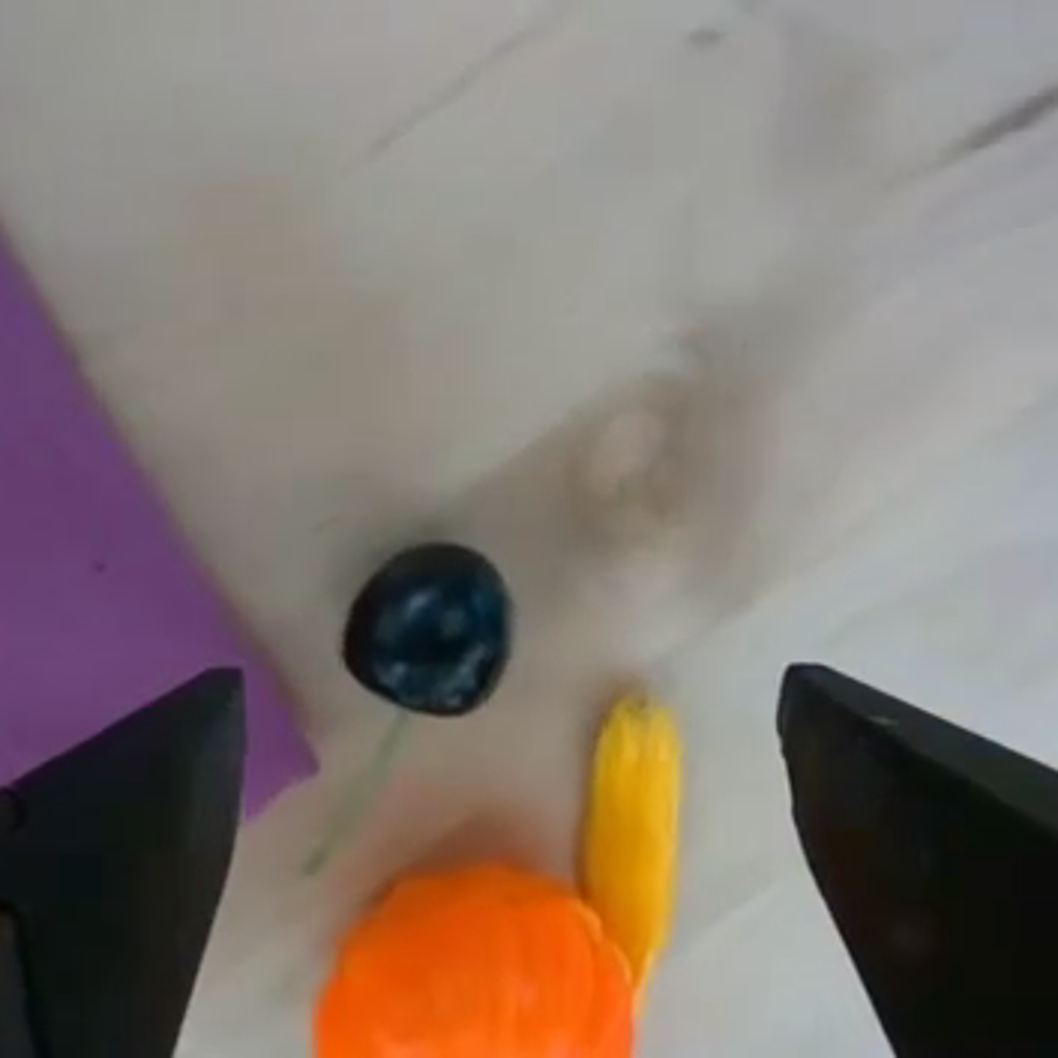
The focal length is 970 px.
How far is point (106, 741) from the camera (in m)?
0.082
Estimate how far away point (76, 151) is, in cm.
12.5
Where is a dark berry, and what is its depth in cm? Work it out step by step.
Location: (430, 624)
Edges: (427, 543), (427, 714)
Apparent size = 714 - 543 = 171 px
Real size ≈ 2.6 cm
Depth = focal length * real size / apparent size = 970 * 2.6 / 171 = 14.7 cm
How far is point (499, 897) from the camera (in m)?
0.161
